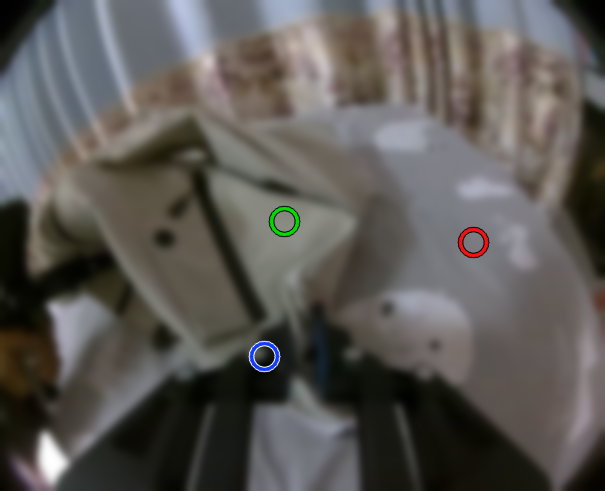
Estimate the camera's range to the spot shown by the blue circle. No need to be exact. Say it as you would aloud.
seventy-five millimetres
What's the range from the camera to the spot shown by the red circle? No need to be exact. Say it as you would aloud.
one hundred fifty-two millimetres
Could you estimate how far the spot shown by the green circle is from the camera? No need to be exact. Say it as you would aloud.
one hundred forty-five millimetres
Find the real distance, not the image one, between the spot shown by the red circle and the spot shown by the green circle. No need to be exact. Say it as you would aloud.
one hundred fifty millimetres
